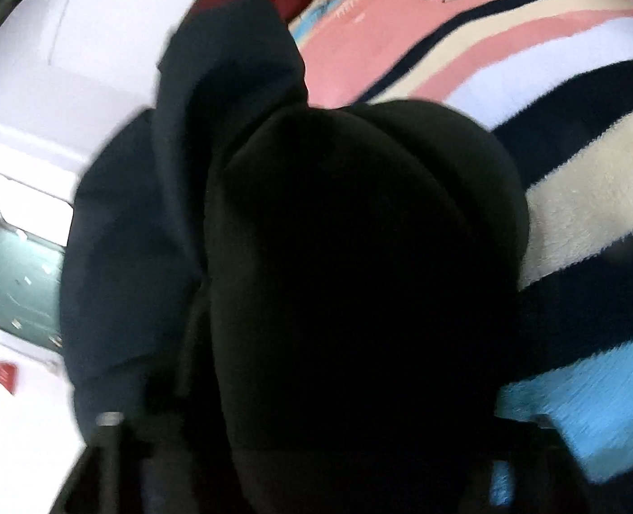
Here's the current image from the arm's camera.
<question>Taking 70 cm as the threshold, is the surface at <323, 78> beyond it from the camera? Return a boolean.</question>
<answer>False</answer>
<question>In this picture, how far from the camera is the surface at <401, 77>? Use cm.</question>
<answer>It's roughly 19.6 cm from the lens.</answer>
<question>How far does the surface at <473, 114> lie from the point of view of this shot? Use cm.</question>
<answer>Somewhere near 12.0 cm.</answer>
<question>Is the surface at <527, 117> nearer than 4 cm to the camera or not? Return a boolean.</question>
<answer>False</answer>
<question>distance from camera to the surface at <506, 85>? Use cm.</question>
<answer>Somewhere near 10.3 cm.</answer>
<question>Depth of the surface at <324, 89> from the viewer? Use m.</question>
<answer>Around 0.325 m.</answer>
